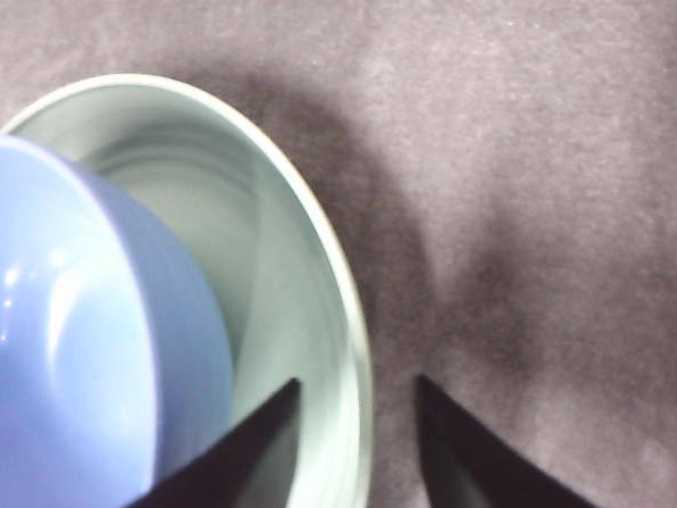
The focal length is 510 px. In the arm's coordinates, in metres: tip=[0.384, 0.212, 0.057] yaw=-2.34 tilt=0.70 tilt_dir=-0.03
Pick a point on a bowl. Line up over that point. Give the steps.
Bowl: at (75, 375)
Spot straight below the gripper: (367, 392)
Gap right in the picture ~ -0.112 m
Gap up in the picture ~ -0.001 m
Picture right, in the arm's axes = (cos(yaw), sin(yaw)) = (cos(-2.34), sin(-2.34)) = (-0.696, -0.718)
Picture up, in the arm's axes = (-sin(yaw), cos(yaw)) = (0.718, -0.696)
Move = gap right * picture right + gap up * picture up = -0.112 * (-0.696, -0.718) + (-0.001) * (0.718, -0.696) = (0.077, 0.081) m
New position = tip + move = (0.384, 0.212) + (0.077, 0.081) = (0.461, 0.293) m
Distance to move = sqrt(0.077**2 + 0.081**2) = 0.112 m
Lined up before the move (within 0.02 m)? 0.112 >= 0.02, so no
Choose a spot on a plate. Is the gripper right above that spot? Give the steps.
Plate: at (291, 284)
Spot straight below the gripper: (367, 392)
Gap right in the picture ~ -0.031 m
Gap up in the picture ~ 0.029 m
Picture right, in the arm's axes = (cos(yaw), sin(yaw)) = (cos(-2.34), sin(-2.34)) = (-0.696, -0.718)
Picture up, in the arm's axes = (-sin(yaw), cos(yaw)) = (0.718, -0.696)
Move = gap right * picture right + gap up * picture up = -0.031 * (-0.696, -0.718) + 0.029 * (0.718, -0.696) = (0.042, 0.002) m
New position = tip + move = (0.384, 0.212) + (0.042, 0.002) = (0.426, 0.214) m
Distance to move = sqrt(0.042**2 + 0.002**2) = 0.042 m
Lined up (within 0.02 m)? 0.042 >= 0.02, so no
